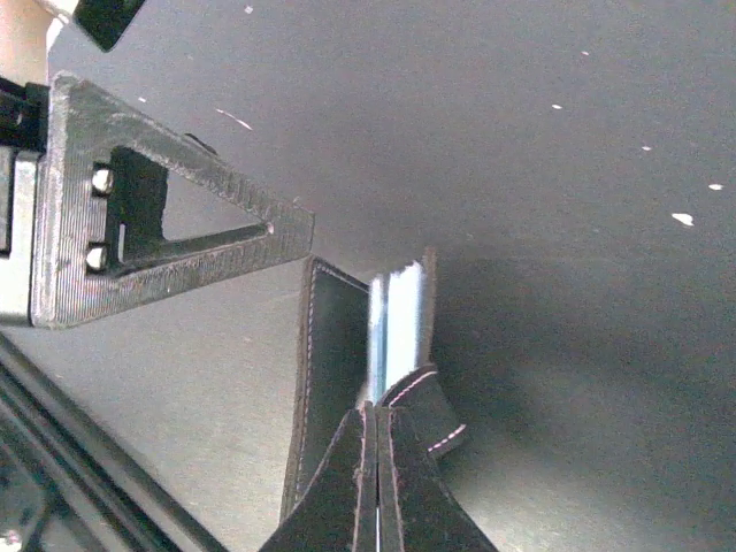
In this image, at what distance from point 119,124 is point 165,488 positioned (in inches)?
8.44

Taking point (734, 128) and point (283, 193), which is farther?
point (283, 193)

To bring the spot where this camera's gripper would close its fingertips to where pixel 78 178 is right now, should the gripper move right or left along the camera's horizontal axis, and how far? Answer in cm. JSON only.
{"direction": "left", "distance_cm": 7.7}

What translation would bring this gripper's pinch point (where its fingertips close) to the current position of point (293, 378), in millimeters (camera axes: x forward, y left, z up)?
(144, 40, -21)

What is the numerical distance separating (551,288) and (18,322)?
0.193m

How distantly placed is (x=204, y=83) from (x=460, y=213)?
0.242 metres

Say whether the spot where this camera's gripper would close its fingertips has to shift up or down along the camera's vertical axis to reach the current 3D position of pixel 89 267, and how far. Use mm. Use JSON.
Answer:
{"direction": "up", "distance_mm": 36}

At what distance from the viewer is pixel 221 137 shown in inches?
12.60

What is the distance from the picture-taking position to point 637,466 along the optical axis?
168mm

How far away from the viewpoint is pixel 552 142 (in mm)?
219

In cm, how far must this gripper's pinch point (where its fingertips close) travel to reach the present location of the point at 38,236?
10.0

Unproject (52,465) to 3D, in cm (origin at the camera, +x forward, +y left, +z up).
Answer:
(28.9, 20.2, -12.2)

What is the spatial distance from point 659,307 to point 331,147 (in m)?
0.192

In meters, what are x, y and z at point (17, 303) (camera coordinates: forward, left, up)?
(0.116, 0.090, -0.007)

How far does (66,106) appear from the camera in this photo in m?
0.112

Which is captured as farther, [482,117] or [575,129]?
[482,117]

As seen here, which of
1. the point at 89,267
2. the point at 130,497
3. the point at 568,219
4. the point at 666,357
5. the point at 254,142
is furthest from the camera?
the point at 254,142

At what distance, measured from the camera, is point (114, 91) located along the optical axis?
0.400 m

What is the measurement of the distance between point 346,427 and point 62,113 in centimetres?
10.5

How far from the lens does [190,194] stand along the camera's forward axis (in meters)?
0.316

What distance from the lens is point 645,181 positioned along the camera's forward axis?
0.196 metres

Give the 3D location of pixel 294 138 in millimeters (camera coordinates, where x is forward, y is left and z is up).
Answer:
(290, 44, 90)

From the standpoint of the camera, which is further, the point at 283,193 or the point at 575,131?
the point at 283,193

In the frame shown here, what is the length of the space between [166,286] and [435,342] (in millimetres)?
126

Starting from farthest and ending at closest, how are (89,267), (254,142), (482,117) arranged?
1. (254,142)
2. (482,117)
3. (89,267)

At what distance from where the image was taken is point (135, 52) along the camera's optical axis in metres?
0.404

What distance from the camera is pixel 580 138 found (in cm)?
21.4
